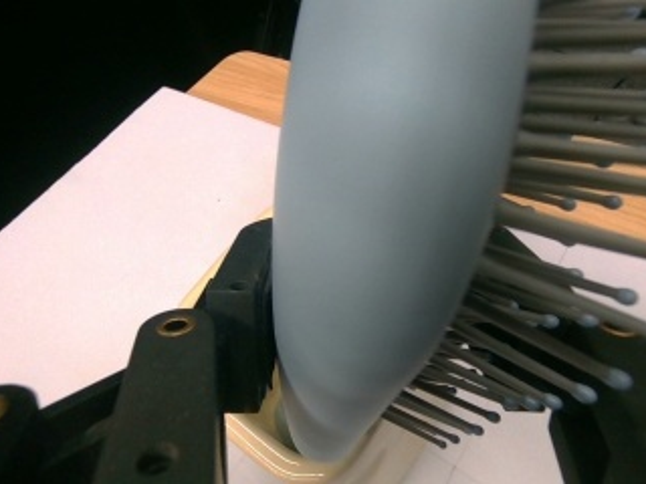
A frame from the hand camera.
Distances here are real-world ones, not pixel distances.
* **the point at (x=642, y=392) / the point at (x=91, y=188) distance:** 41.1 centimetres
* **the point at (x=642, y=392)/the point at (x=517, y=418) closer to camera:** The point at (x=642, y=392)
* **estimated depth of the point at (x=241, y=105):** 43.3 centimetres
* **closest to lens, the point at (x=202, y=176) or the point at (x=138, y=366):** The point at (x=138, y=366)
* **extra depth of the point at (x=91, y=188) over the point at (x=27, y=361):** 8.9 centimetres
